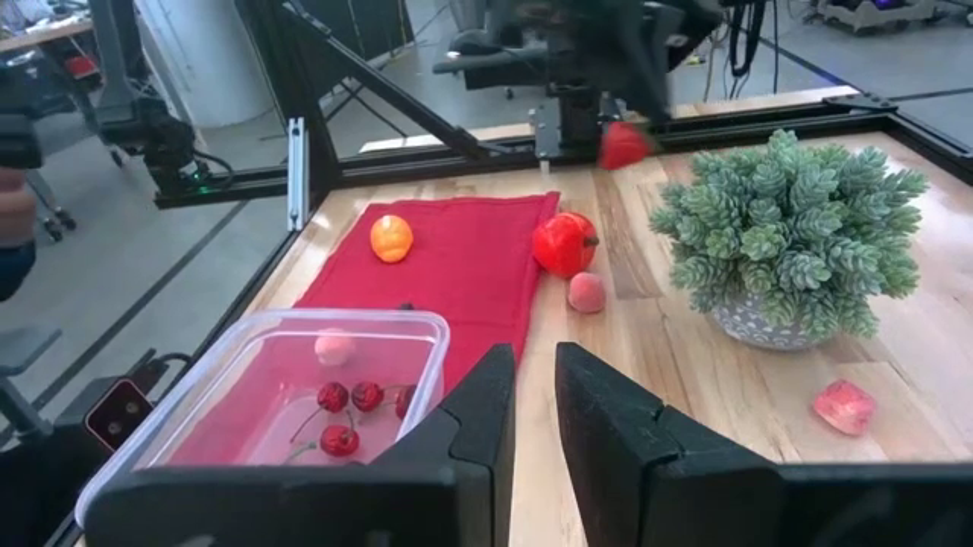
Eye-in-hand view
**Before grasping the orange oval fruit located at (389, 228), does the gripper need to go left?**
yep

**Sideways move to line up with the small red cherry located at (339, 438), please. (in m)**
Approximately 0.108 m left.

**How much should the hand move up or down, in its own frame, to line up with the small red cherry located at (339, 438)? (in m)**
Go 0.159 m down.

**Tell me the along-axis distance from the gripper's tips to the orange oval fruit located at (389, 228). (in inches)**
I'd say 16.0 in.

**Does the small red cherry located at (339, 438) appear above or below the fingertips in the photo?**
The small red cherry located at (339, 438) appears below the fingertips in the photo.

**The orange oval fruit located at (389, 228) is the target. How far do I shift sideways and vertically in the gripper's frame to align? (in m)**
It's 0.114 m left and 0.080 m down.

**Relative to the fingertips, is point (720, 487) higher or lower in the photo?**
In the photo, point (720, 487) appears lower than the fingertips.

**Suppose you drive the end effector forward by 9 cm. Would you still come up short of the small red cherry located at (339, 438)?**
yep

